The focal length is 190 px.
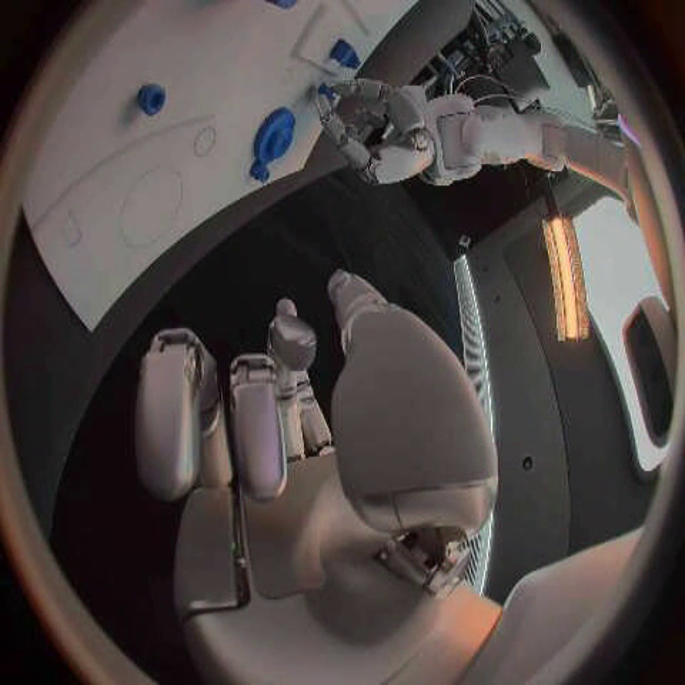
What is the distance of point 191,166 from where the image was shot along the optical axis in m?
0.113

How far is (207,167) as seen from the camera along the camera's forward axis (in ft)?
0.431

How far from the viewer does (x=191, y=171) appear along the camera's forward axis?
118mm

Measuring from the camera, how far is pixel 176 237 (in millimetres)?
152

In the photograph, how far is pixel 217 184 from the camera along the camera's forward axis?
0.161m

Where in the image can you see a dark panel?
(521,387)
